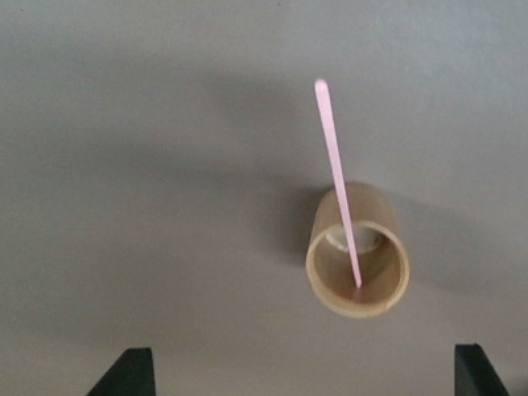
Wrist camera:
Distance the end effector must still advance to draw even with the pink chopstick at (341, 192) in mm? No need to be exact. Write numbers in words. Two hundred nineteen millimetres
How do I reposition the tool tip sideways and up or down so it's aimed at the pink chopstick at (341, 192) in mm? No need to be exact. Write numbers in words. Fourteen millimetres right, sixteen millimetres up
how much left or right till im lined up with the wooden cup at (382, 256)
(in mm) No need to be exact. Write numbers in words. Fifty-three millimetres right
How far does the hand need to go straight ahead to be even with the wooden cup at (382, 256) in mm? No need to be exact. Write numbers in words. Three hundred eight millimetres
